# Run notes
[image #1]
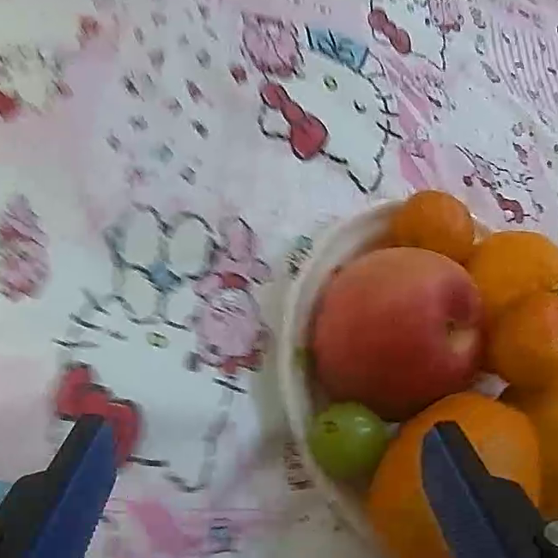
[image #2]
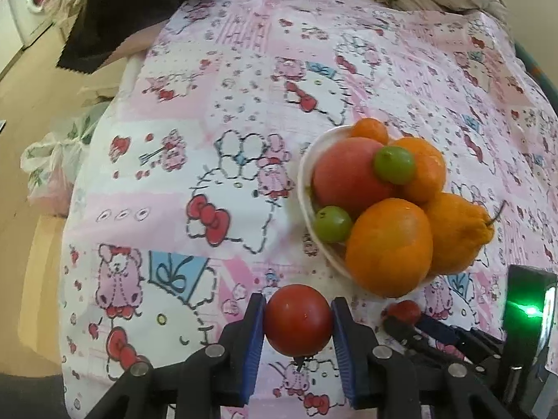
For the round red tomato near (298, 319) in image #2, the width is 3.3 cm.
